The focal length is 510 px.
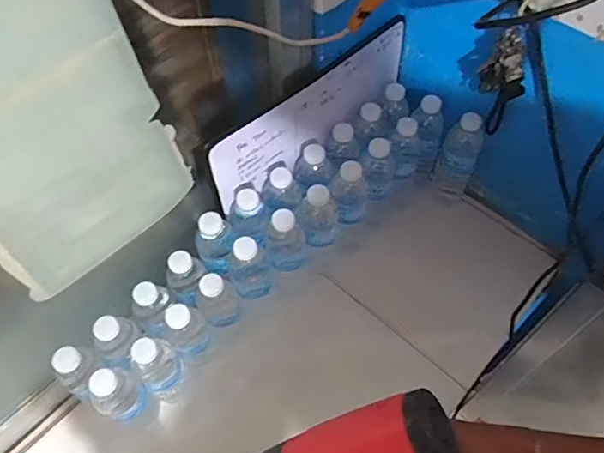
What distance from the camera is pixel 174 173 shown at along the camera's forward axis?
2.143 ft

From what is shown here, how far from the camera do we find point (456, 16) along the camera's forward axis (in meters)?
0.736

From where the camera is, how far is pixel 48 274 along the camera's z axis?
586 millimetres

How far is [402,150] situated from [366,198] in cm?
9.9

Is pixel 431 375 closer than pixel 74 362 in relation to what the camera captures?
No

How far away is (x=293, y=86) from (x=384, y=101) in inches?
7.87

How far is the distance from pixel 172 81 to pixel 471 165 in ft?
1.787

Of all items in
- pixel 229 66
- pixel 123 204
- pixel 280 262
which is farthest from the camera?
pixel 229 66

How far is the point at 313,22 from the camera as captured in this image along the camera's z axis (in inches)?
25.49

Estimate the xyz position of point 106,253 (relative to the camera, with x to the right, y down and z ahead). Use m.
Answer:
(-0.246, 0.034, 0.648)

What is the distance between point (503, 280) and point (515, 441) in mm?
482

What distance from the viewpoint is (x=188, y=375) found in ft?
2.571

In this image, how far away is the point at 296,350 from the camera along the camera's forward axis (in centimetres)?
82.1

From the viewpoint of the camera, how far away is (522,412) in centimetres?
156.3

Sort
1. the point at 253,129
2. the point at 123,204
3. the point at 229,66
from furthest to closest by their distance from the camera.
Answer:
the point at 229,66 > the point at 253,129 > the point at 123,204

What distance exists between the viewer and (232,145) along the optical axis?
0.679 metres

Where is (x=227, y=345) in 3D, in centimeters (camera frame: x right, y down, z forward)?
(-11.7, 18.6, 80.8)

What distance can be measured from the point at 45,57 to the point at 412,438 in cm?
43.9

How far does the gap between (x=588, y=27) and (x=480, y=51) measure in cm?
15.1

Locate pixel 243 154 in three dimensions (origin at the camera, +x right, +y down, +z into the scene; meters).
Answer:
(-0.081, -0.100, 0.701)

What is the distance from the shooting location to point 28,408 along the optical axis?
2.302 ft

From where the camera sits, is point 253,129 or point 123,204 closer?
point 123,204
